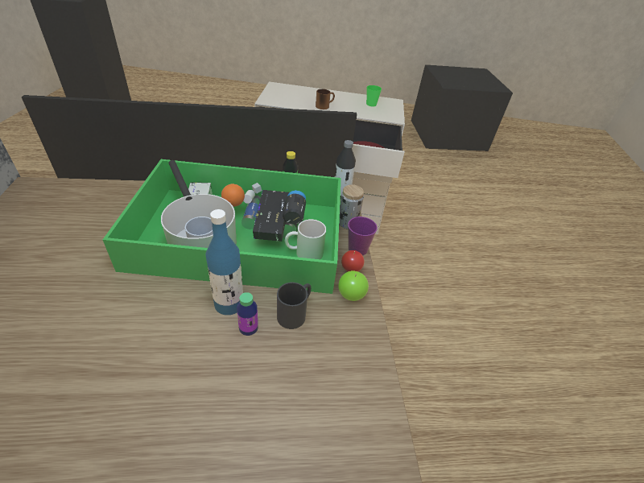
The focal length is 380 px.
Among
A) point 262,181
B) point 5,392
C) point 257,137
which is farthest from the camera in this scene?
point 257,137

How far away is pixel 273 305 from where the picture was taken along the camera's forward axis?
1.015m

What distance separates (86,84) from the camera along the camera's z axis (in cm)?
231.5

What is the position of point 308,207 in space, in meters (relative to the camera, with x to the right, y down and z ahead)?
(-0.046, -0.119, 1.335)

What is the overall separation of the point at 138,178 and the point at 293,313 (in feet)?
3.581

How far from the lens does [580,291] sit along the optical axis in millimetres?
2249

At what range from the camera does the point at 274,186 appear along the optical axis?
4.279 ft

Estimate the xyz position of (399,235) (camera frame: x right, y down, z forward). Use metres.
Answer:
(0.503, -0.039, 2.483)

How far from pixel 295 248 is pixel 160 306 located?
1.310ft

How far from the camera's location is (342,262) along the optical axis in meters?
1.105

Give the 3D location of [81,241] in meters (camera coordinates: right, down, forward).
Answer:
(-0.707, 0.001, 1.127)

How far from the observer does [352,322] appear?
99.6 cm

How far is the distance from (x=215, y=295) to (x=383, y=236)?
5.478 ft

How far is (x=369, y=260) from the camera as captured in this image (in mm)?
1171

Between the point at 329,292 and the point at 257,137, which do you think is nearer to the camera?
the point at 329,292

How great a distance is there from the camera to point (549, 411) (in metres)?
1.686

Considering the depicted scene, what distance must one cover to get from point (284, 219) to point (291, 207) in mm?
45

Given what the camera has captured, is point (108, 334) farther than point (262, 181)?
No

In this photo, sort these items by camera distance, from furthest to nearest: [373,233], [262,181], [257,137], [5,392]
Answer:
[257,137]
[262,181]
[373,233]
[5,392]

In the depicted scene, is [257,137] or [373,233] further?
[257,137]

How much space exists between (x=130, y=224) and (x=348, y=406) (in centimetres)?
77.1

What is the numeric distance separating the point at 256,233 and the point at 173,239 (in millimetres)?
224

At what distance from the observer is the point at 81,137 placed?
1.486 meters
